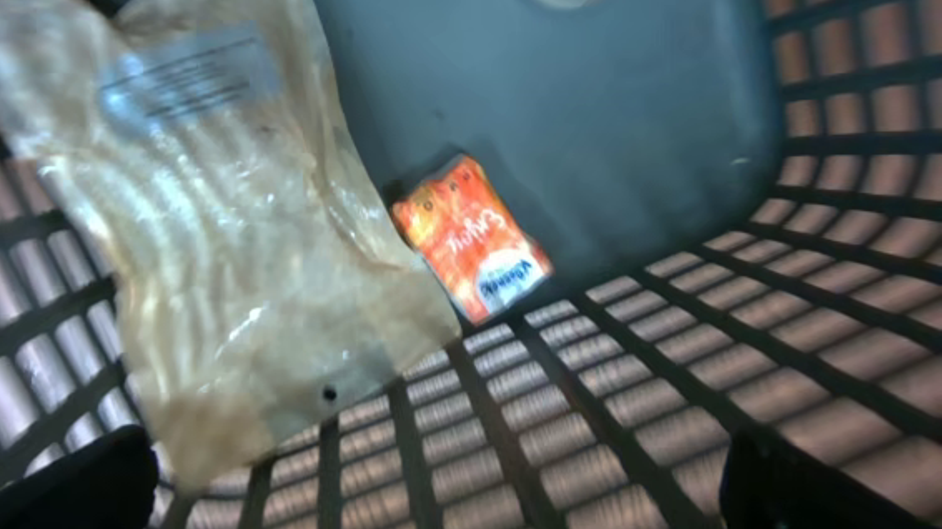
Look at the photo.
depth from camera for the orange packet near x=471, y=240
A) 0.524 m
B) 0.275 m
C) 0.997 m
B)
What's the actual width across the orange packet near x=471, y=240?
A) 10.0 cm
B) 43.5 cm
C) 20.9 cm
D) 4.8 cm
D)
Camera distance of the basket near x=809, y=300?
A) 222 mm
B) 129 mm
A)
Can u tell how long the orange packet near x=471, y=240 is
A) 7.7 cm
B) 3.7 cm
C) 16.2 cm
A)
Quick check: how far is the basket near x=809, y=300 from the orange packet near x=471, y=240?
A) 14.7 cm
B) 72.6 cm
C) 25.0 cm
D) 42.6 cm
A)
